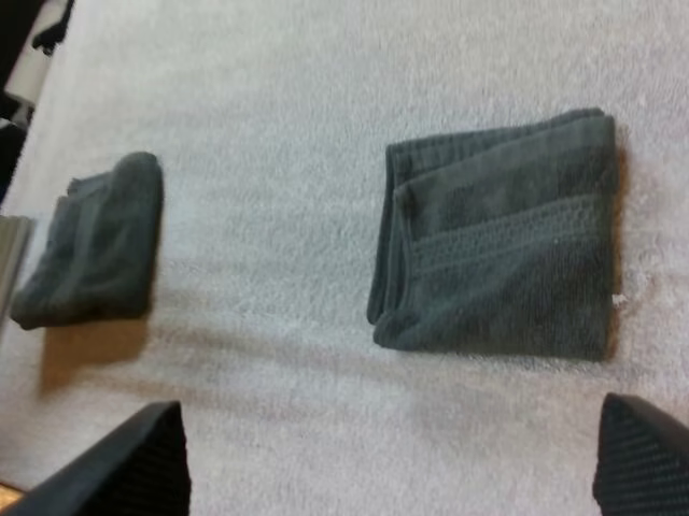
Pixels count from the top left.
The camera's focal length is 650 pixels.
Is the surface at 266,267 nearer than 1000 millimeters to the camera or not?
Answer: yes
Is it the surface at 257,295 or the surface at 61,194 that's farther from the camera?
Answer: the surface at 61,194
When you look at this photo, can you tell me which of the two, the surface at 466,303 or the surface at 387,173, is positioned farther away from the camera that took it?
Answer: the surface at 387,173
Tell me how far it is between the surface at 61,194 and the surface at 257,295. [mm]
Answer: approximately 302 millimeters
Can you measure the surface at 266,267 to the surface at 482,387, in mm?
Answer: approximately 198 millimeters
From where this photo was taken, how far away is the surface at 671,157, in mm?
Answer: approximately 375 millimeters
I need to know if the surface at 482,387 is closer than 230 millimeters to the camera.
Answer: no
